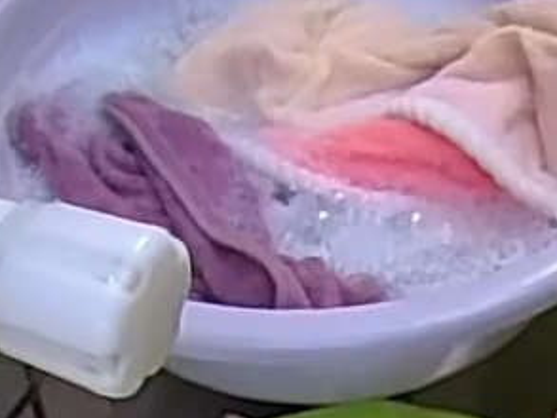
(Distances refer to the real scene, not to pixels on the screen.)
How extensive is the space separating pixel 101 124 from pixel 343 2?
0.157 metres

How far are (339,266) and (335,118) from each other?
0.091 m

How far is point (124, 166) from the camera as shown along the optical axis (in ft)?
1.779

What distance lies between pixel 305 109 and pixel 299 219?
0.065 m

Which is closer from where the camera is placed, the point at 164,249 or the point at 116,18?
the point at 164,249

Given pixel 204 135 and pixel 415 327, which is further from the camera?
pixel 204 135

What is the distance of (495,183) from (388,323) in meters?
0.134

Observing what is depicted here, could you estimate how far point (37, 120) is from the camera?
0.571m

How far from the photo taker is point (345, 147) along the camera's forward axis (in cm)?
55.6

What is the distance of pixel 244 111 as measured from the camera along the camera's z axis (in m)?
0.576

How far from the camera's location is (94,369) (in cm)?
24.8

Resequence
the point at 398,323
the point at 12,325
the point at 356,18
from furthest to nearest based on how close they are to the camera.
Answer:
the point at 356,18, the point at 398,323, the point at 12,325

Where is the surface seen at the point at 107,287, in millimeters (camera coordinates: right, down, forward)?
(-33, 15, 244)

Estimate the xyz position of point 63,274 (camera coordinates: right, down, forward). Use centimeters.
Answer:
(-4.2, 1.3, 24.5)

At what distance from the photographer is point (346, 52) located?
590 millimetres

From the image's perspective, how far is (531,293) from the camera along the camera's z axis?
42.8 cm

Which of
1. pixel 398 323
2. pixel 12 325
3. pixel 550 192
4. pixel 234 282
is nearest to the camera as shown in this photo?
pixel 12 325

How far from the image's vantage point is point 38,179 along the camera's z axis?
559 mm

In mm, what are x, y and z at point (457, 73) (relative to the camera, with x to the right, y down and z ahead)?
(82, -62, 560)

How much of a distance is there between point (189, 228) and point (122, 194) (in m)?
0.041

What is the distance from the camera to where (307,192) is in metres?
0.544

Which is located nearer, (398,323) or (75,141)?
(398,323)

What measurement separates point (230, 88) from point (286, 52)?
0.033 meters
